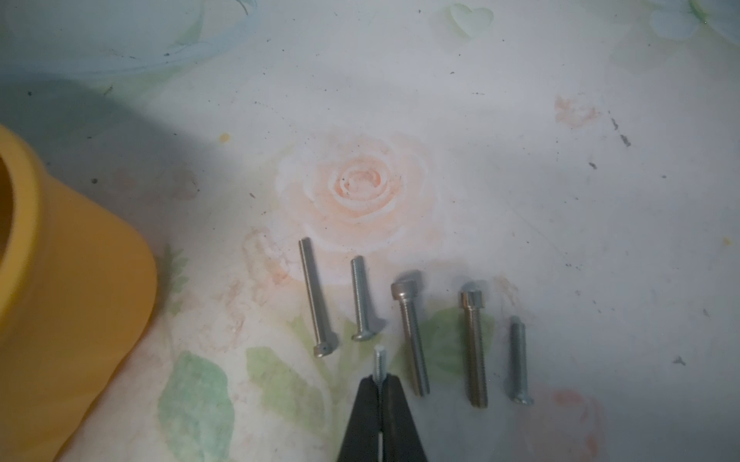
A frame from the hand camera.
So how far away from us is the storage box seen at (68,305) in this picture? Report lengths in millimeters.
86 millimeters

what is distance of the point at (282,399) to the camera
Report lengths in millimeters.
118 millimeters

What is the direct line distance between the storage box seen at (68,305) and the point at (212,79)? Report lengths in millimeters.
149 millimeters

Estimate the distance from the camera to the point at (637,360). Report lengths in millimeters.
129 millimeters

Give me the depth of the point at (212,79). Report lengths in millimeters.
174 millimeters

By what amount is the point at (142,91) deeper than the point at (386,229)? Report lengths in millimeters.
23 millimeters

Tell me how far into the scene the point at (116,128) sits, measured from the camera. Report lengths in millimeters.
160 millimeters

